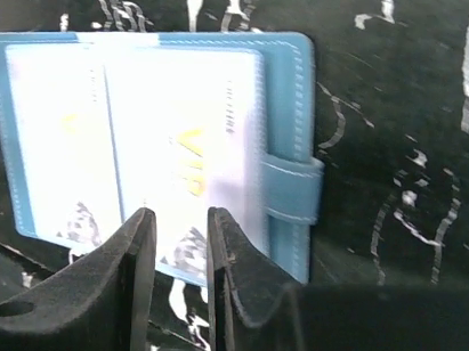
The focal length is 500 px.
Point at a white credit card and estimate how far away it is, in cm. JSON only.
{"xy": [56, 74], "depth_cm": 20.1}
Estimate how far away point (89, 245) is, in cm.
22.6
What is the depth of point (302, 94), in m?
0.16
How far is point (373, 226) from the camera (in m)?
0.17
